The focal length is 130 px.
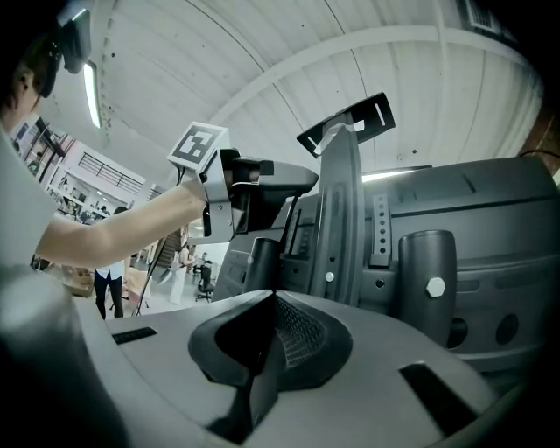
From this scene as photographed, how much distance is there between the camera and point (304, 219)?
1.187ft

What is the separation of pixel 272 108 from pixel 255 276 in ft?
5.09

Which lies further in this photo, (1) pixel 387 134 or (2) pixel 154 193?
(2) pixel 154 193

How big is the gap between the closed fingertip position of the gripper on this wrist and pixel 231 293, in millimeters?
263

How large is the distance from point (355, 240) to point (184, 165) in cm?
22.4

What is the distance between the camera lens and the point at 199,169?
4.97 inches

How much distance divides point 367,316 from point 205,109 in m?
1.93

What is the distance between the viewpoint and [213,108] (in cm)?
109.7

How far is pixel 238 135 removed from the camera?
146.2cm

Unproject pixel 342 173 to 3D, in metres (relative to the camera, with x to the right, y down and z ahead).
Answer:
(0.105, -0.085, 0.194)

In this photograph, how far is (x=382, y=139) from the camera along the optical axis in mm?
1081

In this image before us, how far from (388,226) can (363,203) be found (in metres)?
0.07

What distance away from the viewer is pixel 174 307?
7.252 ft

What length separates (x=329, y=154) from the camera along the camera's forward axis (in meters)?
0.23

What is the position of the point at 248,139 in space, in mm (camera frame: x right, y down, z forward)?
(-375, -1122, 1523)

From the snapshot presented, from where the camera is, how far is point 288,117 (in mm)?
1165

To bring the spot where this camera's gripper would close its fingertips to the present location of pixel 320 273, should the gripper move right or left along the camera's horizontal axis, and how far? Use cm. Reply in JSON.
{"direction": "right", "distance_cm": 6.5}

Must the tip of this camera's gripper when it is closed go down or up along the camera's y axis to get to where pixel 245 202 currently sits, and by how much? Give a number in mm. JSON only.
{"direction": "up", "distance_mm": 87}

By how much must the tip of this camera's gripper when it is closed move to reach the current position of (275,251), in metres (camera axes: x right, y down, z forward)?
(0.004, -0.012, 0.107)

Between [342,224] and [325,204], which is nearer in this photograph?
[342,224]

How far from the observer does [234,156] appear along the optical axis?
14.2 centimetres

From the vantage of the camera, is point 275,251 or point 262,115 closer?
point 275,251

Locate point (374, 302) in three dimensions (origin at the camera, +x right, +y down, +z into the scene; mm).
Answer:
(104, 82, 113)

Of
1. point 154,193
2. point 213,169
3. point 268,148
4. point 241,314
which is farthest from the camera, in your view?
point 154,193

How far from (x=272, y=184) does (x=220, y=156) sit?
0.222 ft

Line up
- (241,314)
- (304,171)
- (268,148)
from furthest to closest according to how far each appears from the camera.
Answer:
1. (268,148)
2. (304,171)
3. (241,314)

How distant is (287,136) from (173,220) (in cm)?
165.8
